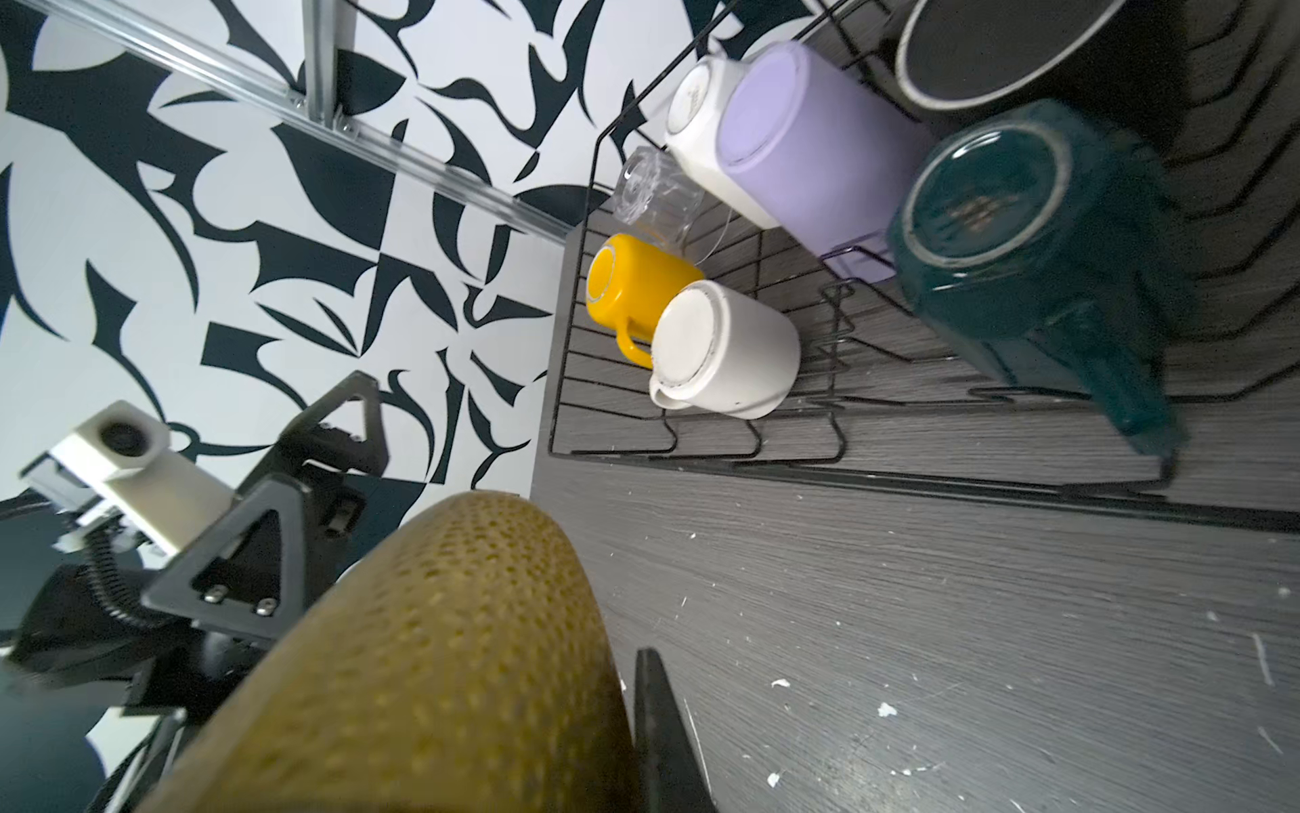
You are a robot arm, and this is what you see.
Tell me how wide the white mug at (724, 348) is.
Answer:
107 millimetres
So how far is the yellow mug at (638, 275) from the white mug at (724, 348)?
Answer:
123 millimetres
